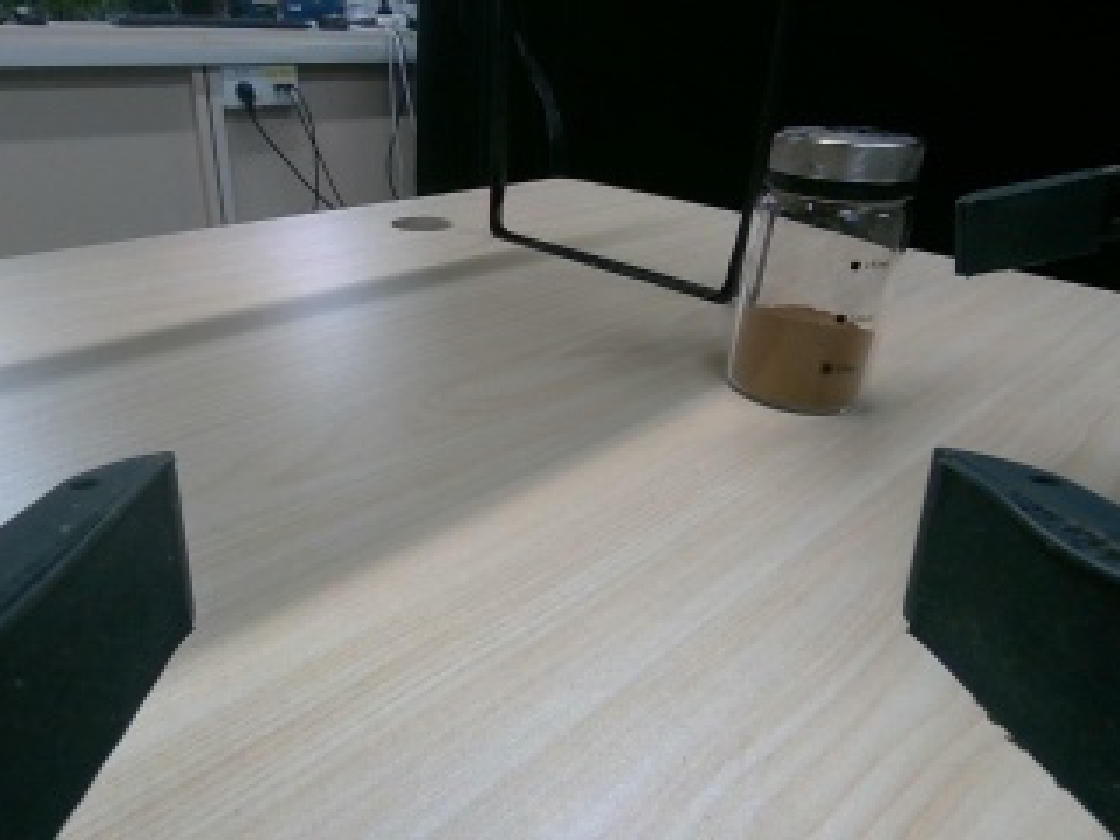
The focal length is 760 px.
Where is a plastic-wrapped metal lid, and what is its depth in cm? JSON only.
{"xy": [859, 155], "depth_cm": 27.3}
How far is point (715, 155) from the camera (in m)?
1.25
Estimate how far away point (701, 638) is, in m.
0.20
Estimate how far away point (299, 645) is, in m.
0.19
